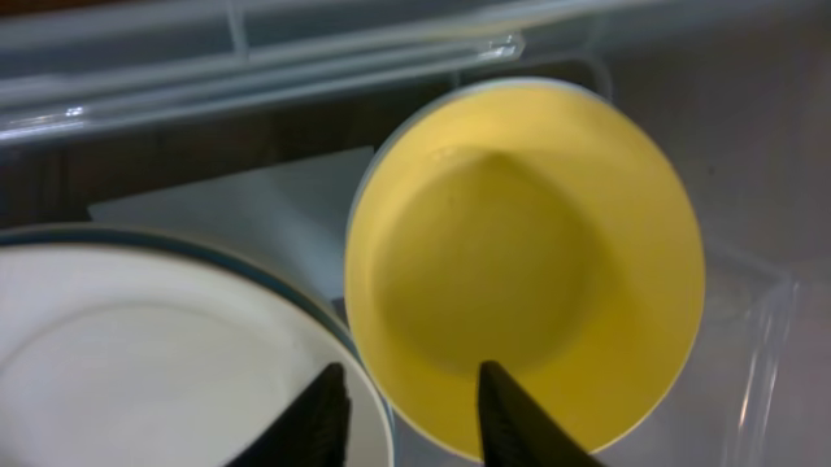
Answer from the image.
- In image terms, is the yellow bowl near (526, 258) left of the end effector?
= Nope.
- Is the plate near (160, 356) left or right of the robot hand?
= left
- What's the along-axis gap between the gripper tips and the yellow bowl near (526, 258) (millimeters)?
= 97
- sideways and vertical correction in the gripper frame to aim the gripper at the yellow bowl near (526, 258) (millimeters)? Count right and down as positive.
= [50, 22]
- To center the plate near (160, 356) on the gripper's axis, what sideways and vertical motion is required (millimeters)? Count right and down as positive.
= [-111, 55]
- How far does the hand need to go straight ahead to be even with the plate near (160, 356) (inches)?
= 2.7
